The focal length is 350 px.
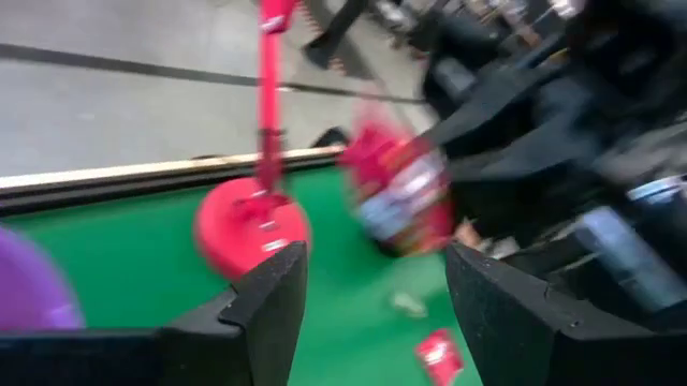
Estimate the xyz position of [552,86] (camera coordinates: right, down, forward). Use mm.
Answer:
(96, -52, 161)

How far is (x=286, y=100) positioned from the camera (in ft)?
7.084

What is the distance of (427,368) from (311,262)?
0.789 feet

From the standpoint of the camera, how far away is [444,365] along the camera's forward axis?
1.786ft

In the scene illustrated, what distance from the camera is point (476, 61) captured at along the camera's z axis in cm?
19.7

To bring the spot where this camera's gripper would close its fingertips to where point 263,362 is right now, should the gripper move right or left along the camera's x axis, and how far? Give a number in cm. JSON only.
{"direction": "left", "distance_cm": 2.6}

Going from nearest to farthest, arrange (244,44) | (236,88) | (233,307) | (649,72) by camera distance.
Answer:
(233,307) < (649,72) < (236,88) < (244,44)

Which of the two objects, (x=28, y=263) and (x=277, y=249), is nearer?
(x=28, y=263)

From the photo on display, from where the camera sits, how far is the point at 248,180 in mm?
471

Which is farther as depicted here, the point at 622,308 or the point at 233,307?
the point at 622,308

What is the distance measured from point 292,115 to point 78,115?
1080 millimetres

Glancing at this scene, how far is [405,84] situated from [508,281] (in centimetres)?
382.1

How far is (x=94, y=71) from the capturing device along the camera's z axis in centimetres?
142.3

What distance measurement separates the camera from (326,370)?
1.381 ft

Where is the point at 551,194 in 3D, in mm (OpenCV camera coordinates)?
(87, -1, 146)

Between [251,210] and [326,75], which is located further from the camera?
[326,75]

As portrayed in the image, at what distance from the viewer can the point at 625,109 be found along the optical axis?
0.147m

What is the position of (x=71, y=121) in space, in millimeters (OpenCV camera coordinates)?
(-995, -270, 1243)

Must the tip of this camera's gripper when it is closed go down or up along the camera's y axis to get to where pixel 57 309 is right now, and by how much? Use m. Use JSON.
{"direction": "down", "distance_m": 0.043}

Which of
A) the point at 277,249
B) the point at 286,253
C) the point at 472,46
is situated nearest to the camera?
the point at 286,253

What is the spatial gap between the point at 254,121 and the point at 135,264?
1606mm

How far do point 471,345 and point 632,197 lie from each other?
0.100m

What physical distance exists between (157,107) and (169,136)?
16.3cm

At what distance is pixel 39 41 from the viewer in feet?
4.412

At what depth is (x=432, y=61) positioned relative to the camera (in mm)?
220

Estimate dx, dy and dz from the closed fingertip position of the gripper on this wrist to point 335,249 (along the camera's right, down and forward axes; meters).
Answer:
(-0.027, 0.063, 0.432)

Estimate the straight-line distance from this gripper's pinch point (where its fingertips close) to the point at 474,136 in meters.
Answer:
0.088
